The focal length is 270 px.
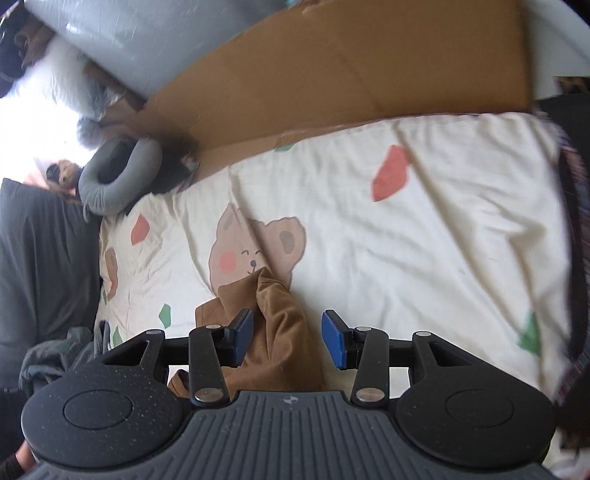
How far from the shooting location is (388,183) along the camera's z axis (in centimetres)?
29.6

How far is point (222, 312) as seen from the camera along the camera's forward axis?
0.355m

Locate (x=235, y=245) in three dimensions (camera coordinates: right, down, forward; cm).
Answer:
(-8.6, -0.9, 40.2)

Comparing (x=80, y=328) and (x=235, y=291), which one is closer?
(x=235, y=291)

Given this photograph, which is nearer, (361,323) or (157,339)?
(157,339)

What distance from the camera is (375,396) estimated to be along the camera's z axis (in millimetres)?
55

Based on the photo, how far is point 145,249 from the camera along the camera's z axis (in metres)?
0.550

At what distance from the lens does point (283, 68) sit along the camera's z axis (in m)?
0.328

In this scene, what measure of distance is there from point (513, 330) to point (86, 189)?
88.2 centimetres

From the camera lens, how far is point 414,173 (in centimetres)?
27.3

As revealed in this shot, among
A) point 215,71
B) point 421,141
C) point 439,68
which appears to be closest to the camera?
point 439,68

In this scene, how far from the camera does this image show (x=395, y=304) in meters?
0.246

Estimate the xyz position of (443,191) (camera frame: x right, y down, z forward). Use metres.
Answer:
(0.156, -0.063, 0.251)

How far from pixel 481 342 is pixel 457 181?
162 mm

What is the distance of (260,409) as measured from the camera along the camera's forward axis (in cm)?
5.2

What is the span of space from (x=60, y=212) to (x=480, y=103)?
956mm

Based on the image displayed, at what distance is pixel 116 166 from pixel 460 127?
76.9cm

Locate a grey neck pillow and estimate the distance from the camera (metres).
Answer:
[118, 173], 0.599 metres

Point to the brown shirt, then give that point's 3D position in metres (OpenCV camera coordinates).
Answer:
(273, 325), at (-0.019, 0.069, 0.252)
